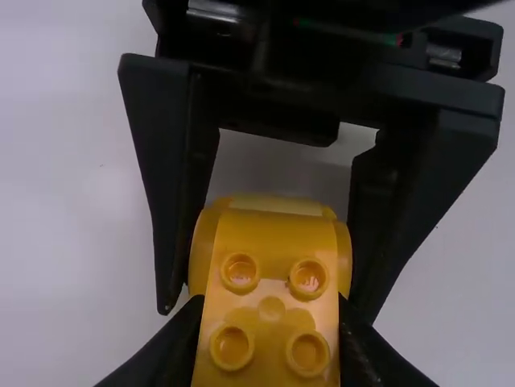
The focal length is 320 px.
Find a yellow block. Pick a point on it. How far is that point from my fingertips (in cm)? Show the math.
Where the fingertips would meet: at (266, 310), depth: about 9.5 cm
Yellow block: at (271, 266), depth: about 8.1 cm
Ahead = object depth - fingertip depth = 8.1 - 9.5 = -1.4 cm
Right of the fingertips: about 0.1 cm
Down from the fingertips: about -1.6 cm
Distance = sqrt(ahead^2 + right^2 + down^2) = sqrt((-1.4)^2 + 0.1^2 + (-1.6)^2) = 2.1 cm
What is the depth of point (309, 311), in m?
0.08
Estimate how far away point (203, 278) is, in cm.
8.7
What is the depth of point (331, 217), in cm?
10.0
